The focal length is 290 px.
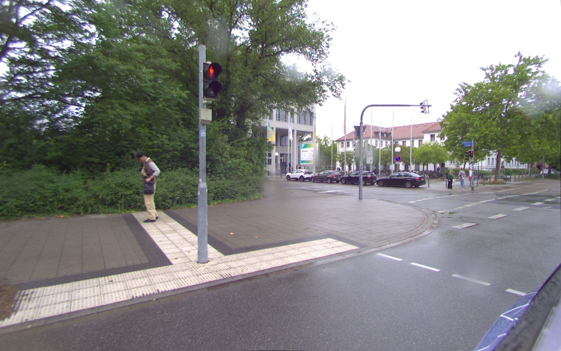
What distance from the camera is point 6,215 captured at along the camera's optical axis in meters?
7.64

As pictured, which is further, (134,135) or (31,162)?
(134,135)

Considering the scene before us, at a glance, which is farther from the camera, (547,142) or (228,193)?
(547,142)

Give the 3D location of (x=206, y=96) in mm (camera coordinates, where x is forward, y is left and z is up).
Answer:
(4538, 1098, 1141)

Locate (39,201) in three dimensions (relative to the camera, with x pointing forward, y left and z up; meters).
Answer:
(7.99, 6.55, -0.78)

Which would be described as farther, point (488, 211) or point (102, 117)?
point (488, 211)

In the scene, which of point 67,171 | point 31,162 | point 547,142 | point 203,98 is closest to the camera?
point 203,98

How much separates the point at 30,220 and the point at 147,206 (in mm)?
3080

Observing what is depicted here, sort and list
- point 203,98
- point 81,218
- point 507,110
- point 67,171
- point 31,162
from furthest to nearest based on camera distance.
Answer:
point 507,110 > point 67,171 > point 31,162 > point 81,218 > point 203,98

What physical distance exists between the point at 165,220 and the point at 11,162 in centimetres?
505

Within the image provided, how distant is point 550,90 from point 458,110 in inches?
277

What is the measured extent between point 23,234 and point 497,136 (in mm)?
32157

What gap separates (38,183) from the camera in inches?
322

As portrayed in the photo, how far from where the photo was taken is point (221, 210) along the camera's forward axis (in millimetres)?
9798

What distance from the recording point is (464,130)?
29.4 m

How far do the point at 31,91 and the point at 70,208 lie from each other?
6104 millimetres

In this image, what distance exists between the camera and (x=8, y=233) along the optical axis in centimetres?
622

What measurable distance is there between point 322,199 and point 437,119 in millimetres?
25432

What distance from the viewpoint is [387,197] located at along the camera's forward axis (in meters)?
17.3

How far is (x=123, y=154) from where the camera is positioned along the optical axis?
1040 centimetres

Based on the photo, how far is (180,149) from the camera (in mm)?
11909

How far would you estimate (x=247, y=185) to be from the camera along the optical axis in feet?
43.0

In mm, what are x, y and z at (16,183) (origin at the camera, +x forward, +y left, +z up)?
(7798, 6993, -303)
